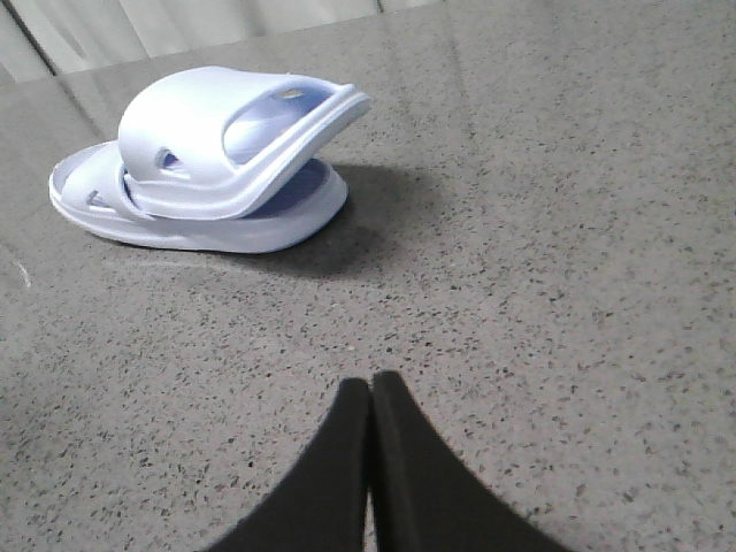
Of the point at (x=613, y=182) and the point at (x=145, y=305), the one with the larger depth is the point at (x=145, y=305).
The straight-line distance between the point at (x=513, y=219) and the point at (x=487, y=137) is 0.088m.
Relative to the camera, the point at (x=53, y=480) sits at a depth of 0.253m.
